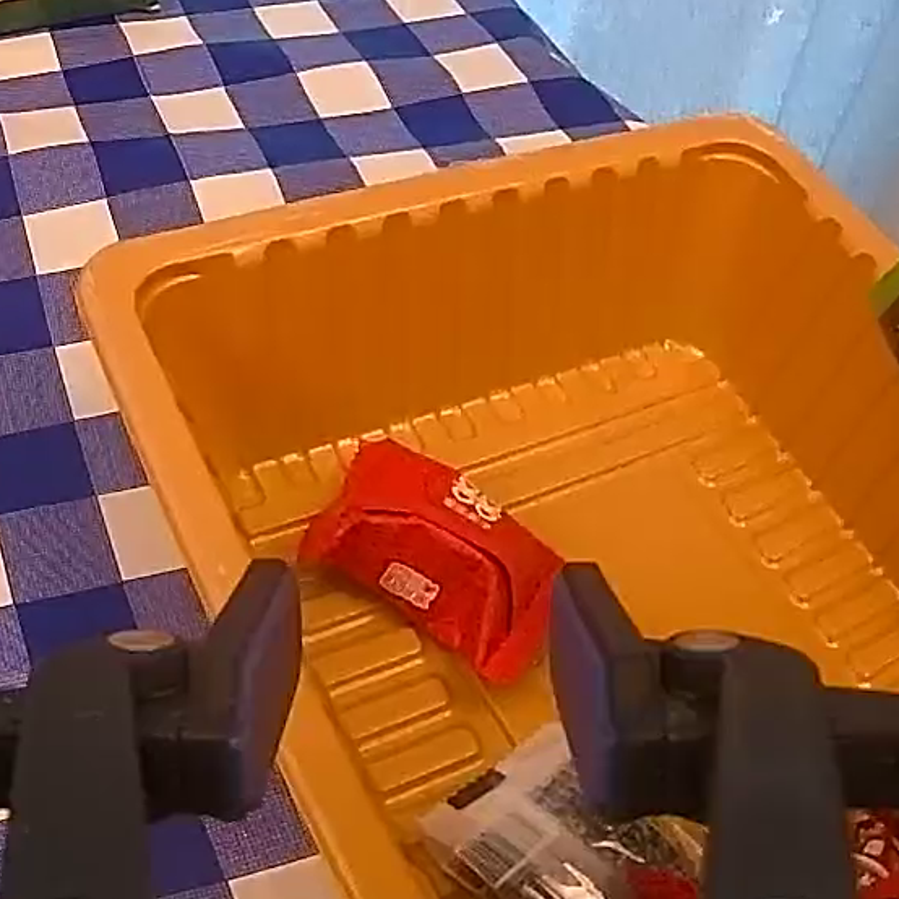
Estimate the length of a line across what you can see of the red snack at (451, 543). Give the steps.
Physical size ≈ 3.5 cm
Endpoints: (406, 615), (483, 495)
Size in the image = √((483 - 406)² + (615 - 495)²) = 143 px
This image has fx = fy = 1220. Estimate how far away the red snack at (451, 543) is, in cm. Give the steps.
Distance = focal length × physical size / size in the image = 1220 × 3.5 / 143 = 29.9 cm
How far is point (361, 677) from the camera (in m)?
0.280
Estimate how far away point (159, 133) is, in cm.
41.1
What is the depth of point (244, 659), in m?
0.106
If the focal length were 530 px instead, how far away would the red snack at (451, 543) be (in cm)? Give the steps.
Distance = focal length × physical size / size in the image = 530 × 3.5 / 143 = 13.0 cm
